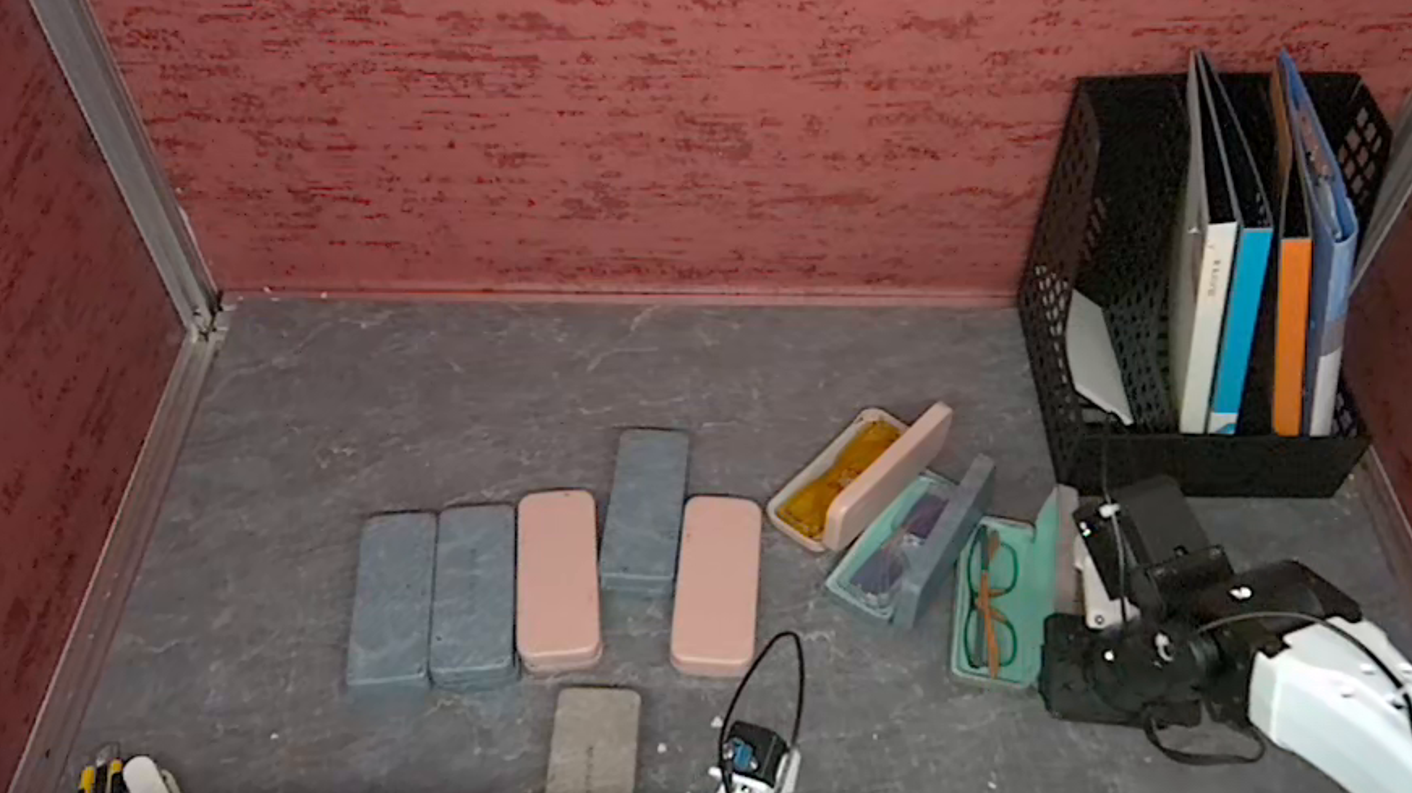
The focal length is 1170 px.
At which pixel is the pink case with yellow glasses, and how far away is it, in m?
(862, 471), 0.993 m
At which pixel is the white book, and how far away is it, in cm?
(1203, 271), 89.7 cm
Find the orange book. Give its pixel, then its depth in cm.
(1291, 269), 89.3 cm
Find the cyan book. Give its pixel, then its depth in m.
(1242, 360), 0.964 m
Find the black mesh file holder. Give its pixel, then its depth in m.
(1097, 303), 1.215 m
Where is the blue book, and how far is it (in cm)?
(1335, 248), 85.9 cm
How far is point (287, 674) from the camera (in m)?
0.96
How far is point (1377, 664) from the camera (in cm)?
55.3
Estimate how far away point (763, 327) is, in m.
1.23
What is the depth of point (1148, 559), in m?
0.67
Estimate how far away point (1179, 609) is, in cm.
62.0
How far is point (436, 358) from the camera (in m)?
1.19
